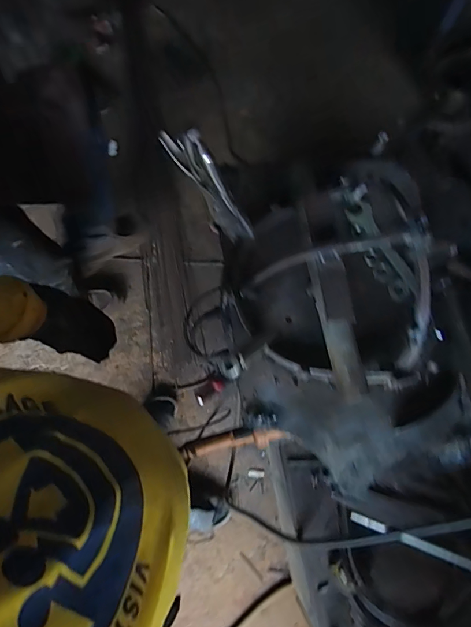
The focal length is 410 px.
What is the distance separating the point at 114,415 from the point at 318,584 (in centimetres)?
56.7

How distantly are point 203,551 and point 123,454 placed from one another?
1045 millimetres

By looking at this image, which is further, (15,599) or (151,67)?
(151,67)

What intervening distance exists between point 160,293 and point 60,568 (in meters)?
1.217

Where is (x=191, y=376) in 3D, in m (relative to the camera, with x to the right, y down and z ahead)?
(-0.143, 0.201, 1.304)

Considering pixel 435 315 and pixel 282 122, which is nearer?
pixel 435 315

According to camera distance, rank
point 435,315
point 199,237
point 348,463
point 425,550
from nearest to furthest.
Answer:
point 348,463, point 435,315, point 425,550, point 199,237

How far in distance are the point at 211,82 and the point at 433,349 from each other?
62.25 inches

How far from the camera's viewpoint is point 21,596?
0.605 feet

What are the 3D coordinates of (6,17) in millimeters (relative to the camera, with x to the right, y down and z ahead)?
(-243, -315, 435)

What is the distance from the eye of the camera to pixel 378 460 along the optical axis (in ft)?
1.468

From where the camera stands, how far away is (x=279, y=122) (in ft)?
5.433

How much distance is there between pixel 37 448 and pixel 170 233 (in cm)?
124.4

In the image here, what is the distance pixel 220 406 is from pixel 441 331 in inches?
34.04

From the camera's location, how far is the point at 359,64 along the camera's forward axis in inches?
60.40

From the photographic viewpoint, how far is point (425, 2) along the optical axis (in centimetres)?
155.1

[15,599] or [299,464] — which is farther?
[299,464]

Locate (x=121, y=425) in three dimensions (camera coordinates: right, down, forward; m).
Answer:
(-0.093, 0.091, 0.331)

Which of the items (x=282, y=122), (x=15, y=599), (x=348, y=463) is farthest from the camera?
(x=282, y=122)

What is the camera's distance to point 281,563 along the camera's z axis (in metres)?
1.151

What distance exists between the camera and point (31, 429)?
253 millimetres

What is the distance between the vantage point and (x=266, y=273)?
0.441 meters

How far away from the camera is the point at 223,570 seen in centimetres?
115.0
